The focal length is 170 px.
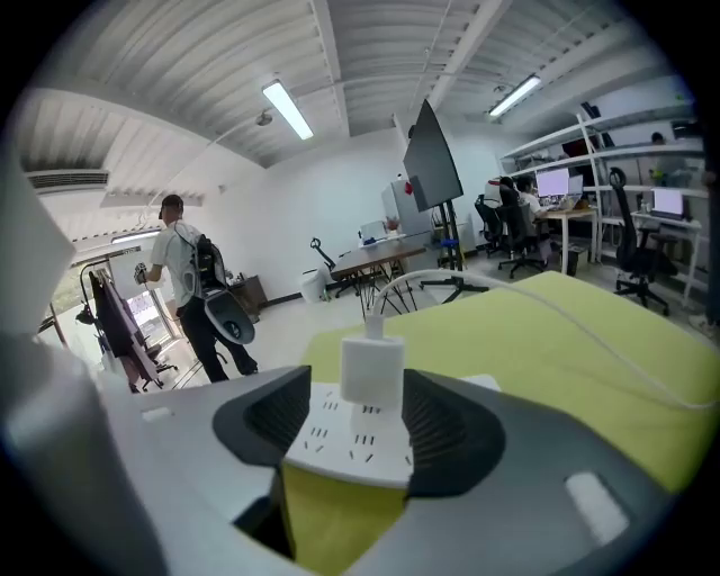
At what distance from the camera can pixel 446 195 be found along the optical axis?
1.13 metres

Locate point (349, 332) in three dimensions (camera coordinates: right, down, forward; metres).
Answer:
(-0.021, 0.093, 0.328)

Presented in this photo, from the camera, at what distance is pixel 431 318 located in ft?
0.94

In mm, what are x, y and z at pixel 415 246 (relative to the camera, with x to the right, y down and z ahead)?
(358, -248, 1041)

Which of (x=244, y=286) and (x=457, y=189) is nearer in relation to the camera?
(x=457, y=189)

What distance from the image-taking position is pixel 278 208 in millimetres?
2907

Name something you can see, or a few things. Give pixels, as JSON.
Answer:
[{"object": "small white blocky charger", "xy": [371, 366]}]

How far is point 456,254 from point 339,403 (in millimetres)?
1793

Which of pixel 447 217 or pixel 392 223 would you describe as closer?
pixel 392 223

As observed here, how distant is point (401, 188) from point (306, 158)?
6.169 ft

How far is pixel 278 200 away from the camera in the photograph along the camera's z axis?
2.86 metres

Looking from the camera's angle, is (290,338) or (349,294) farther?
(349,294)

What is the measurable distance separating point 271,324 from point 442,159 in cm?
297.0

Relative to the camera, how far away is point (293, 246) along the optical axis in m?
3.12

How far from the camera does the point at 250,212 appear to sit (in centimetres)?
292.5

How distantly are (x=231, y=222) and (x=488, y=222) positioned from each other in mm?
4871

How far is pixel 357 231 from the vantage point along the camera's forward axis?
3002mm

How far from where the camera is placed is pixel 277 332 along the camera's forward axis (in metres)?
2.21
